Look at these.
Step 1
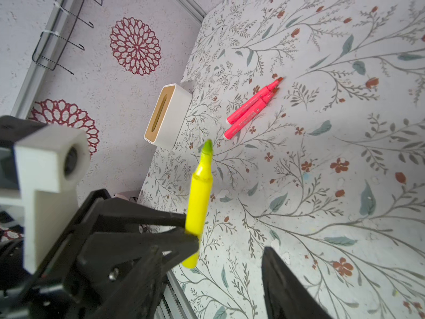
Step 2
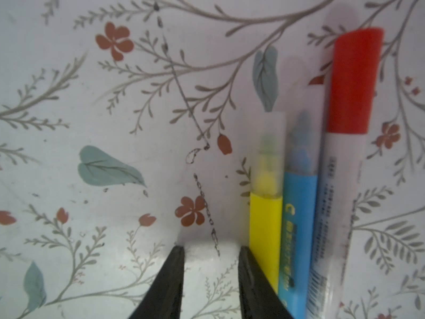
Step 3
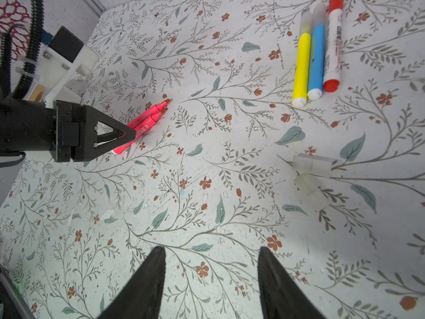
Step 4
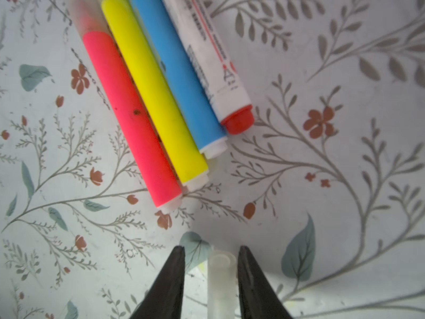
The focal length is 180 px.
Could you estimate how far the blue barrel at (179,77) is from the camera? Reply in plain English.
Maybe 81 millimetres.

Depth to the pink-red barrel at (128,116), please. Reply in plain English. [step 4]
92 millimetres, roughly.

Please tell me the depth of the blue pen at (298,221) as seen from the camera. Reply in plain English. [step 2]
About 83 millimetres.

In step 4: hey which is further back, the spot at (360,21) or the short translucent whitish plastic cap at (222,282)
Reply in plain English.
The short translucent whitish plastic cap at (222,282) is deeper.

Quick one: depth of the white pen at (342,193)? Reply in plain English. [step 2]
Roughly 80 millimetres from the viewpoint.

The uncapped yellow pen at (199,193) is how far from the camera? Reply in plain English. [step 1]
It's about 125 millimetres away.

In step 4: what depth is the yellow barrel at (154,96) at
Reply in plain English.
86 millimetres, roughly.

